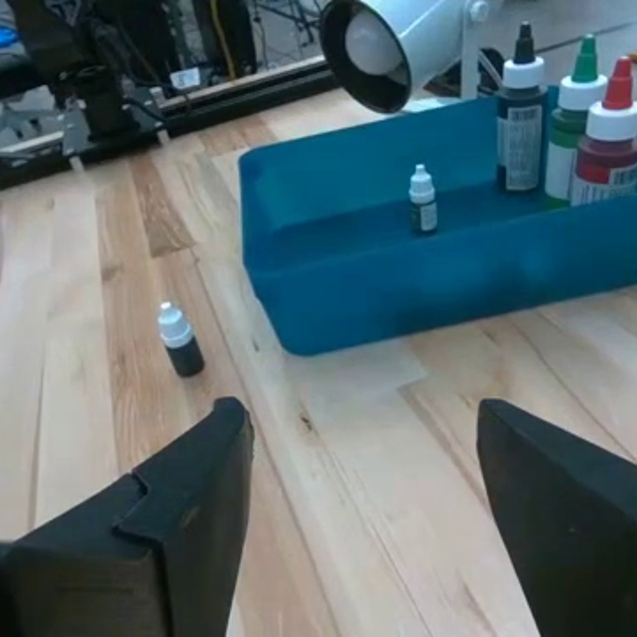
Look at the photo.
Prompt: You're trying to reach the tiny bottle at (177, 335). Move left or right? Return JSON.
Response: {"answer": "left"}

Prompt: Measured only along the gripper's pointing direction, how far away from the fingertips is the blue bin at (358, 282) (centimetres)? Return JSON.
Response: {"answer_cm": 20.3}

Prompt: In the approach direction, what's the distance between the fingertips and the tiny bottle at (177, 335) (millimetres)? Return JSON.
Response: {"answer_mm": 217}

